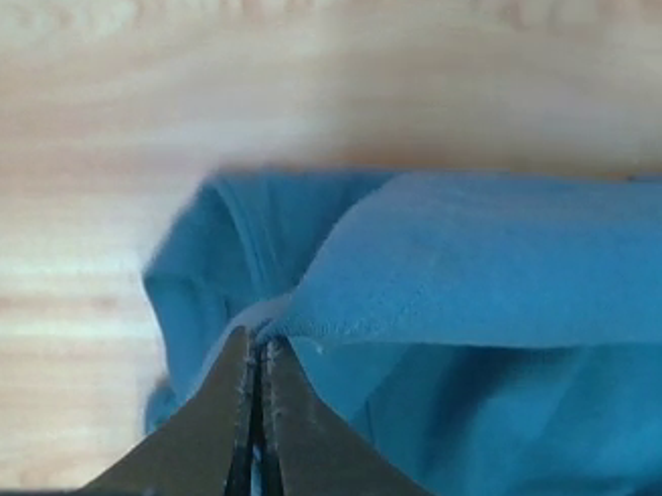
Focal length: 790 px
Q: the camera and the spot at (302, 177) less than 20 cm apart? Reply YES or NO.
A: NO
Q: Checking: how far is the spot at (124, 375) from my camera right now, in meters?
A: 0.350 m
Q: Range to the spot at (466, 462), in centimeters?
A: 31.5 cm
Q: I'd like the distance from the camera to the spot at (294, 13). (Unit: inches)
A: 12.8 in
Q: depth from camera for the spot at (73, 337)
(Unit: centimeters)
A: 34.8 cm
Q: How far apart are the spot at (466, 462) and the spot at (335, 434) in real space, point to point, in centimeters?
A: 23.5 cm
